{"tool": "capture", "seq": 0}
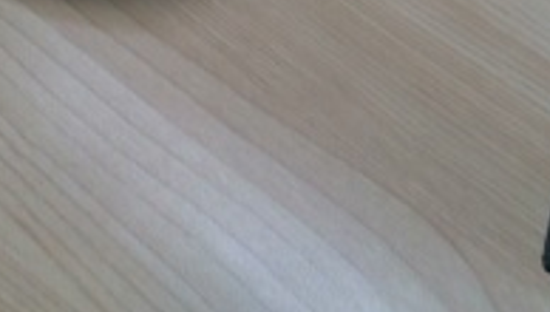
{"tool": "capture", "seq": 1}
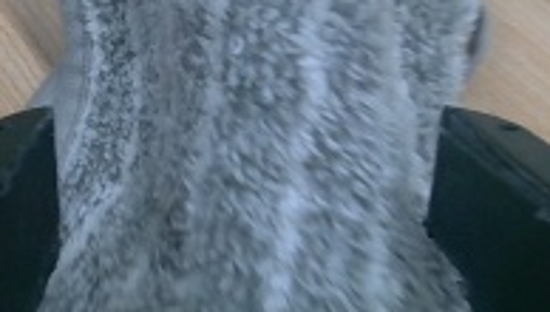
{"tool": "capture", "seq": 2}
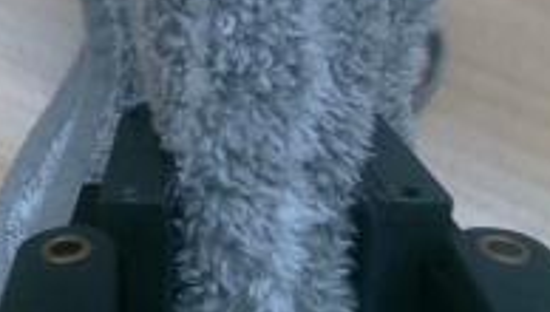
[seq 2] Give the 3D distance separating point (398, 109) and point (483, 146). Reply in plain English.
approx 58 millimeters
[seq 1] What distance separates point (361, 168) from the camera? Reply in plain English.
Its depth is about 96 millimeters.
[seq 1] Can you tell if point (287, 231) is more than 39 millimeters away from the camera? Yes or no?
yes
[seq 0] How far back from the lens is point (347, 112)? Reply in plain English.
Roughly 200 millimeters.
